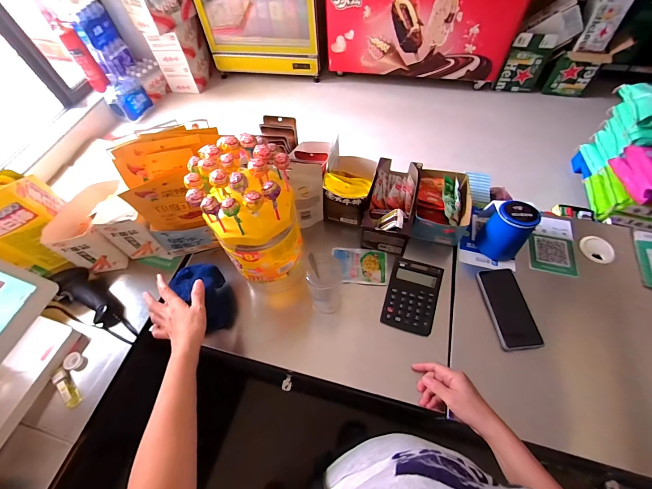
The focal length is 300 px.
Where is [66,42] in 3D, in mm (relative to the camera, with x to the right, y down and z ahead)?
(-1565, -1222, 1790)

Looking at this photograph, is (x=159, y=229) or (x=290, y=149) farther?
(x=290, y=149)

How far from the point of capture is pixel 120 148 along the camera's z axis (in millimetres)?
534

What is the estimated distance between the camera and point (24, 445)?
0.52 metres

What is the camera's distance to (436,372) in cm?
51.7

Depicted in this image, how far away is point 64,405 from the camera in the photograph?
0.53 metres

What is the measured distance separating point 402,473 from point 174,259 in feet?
2.00

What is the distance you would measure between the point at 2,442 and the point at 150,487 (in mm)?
403

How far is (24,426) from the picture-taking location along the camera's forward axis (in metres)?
0.52

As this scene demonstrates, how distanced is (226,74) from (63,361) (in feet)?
8.00

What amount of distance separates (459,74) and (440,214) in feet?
6.76

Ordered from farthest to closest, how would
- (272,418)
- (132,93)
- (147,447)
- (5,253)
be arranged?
(132,93) → (272,418) → (5,253) → (147,447)

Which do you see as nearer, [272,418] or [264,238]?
[264,238]

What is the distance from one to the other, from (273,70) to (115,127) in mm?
1213

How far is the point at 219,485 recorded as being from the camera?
1.05 m

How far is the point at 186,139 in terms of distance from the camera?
1.799ft

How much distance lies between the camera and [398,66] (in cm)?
220.1

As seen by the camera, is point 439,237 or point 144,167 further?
point 439,237

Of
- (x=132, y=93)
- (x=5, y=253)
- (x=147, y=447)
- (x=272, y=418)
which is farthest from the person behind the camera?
(x=132, y=93)

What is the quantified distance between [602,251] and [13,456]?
1.21m

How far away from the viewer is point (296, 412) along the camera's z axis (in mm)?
1162

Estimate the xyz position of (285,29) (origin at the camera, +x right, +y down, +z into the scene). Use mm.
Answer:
(-288, -1546, 2128)

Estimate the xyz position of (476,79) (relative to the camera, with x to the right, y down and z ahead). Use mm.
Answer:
(1126, -1230, 2214)
